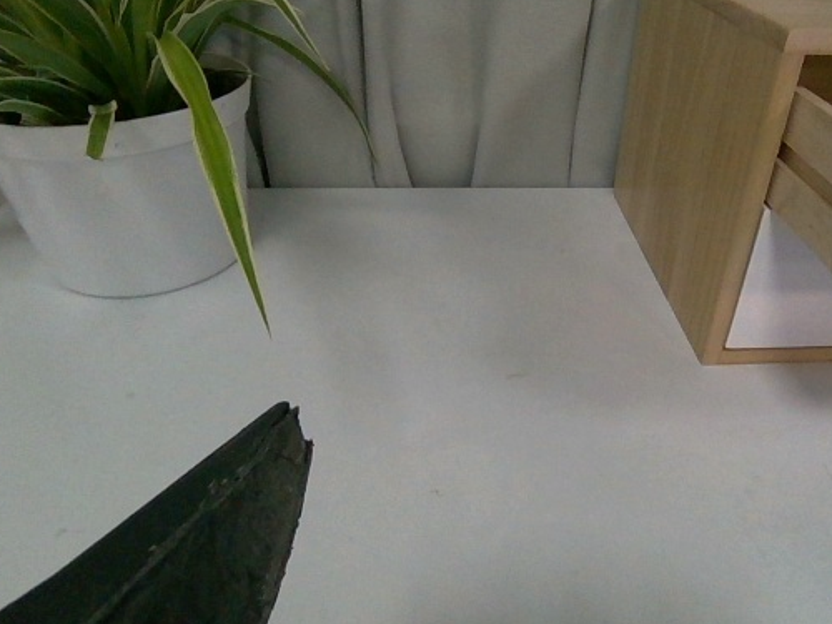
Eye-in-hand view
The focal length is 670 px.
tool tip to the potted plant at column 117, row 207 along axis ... 31.8 cm.
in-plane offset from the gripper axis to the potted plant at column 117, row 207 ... 26.1 cm left, 9.5 cm down.
